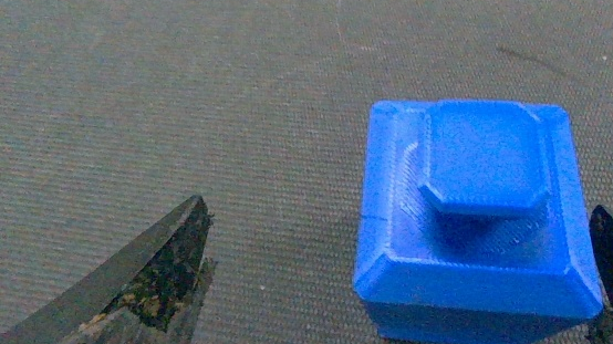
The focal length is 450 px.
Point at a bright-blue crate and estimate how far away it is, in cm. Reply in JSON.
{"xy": [476, 251], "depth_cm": 7.5}
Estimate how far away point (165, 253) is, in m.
0.08
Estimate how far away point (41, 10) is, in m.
0.25
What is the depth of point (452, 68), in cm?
20.0
